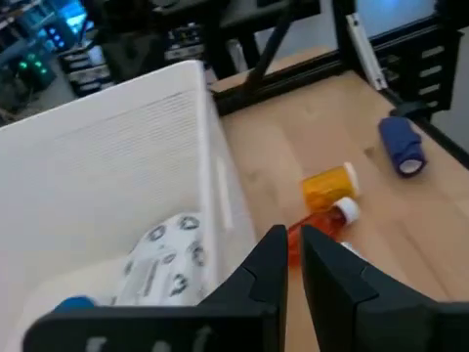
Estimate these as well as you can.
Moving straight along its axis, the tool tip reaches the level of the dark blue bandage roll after 297 mm.
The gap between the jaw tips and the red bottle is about 267 mm.
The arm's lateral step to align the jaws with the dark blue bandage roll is 168 mm right.
